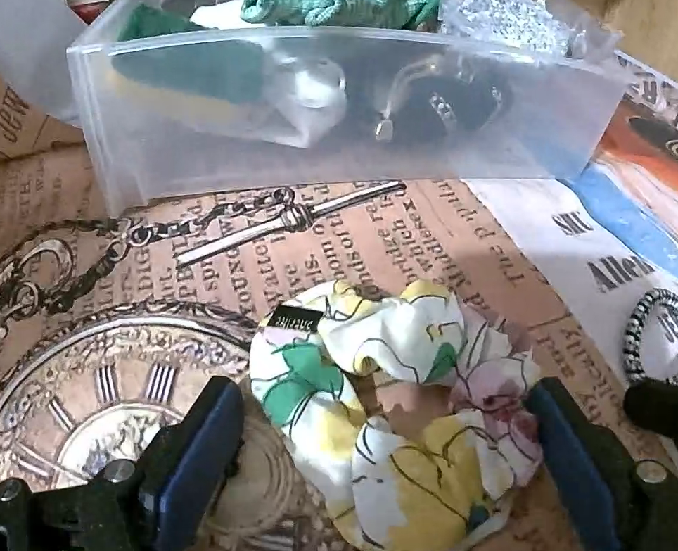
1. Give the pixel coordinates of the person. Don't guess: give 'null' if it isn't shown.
null
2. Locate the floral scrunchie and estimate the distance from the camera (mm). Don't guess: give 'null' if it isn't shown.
(397, 421), 112 mm
